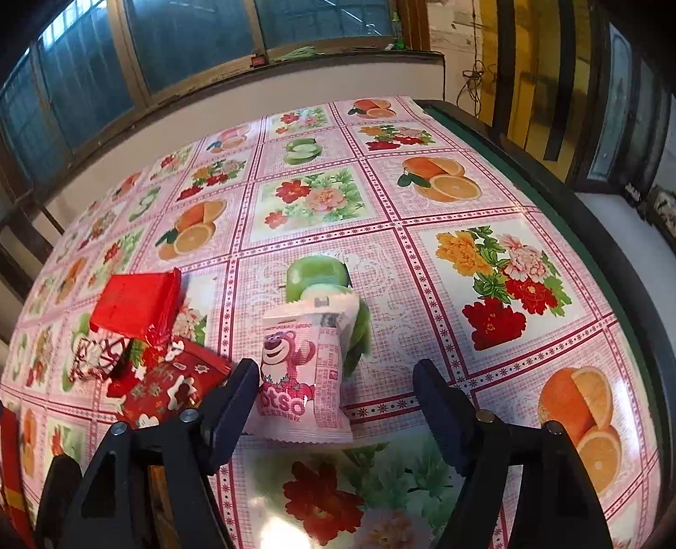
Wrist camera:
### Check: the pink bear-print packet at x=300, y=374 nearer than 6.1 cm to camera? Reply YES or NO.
NO.

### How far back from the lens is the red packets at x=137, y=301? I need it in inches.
Depth: 5.7 in.

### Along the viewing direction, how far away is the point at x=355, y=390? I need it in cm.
It's roughly 11.5 cm from the lens.

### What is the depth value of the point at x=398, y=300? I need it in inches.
Approximately 5.7 in.

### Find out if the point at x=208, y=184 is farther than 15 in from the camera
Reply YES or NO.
NO.

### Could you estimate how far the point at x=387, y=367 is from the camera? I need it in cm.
12.1 cm.

